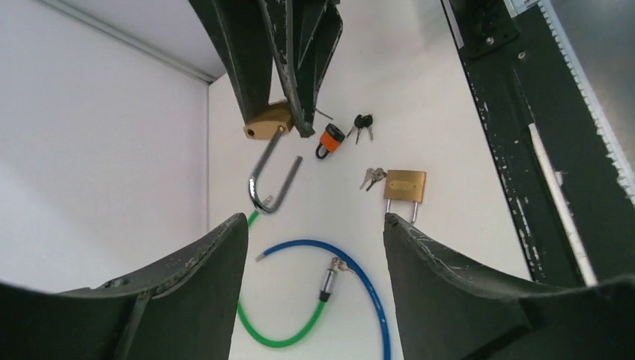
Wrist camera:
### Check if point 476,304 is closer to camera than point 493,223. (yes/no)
Yes.

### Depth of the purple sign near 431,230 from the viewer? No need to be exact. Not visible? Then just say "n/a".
n/a

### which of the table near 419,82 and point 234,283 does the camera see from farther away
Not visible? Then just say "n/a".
The table near 419,82.

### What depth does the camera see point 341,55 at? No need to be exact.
694 millimetres.

